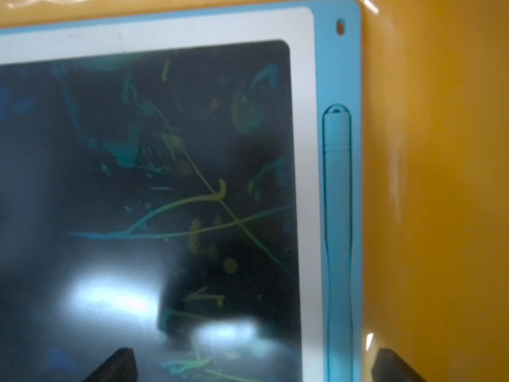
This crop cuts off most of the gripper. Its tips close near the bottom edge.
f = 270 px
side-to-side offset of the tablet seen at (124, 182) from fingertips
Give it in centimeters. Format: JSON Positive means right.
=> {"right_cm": -5.0}
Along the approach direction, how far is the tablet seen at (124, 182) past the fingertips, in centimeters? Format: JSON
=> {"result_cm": 2.9}
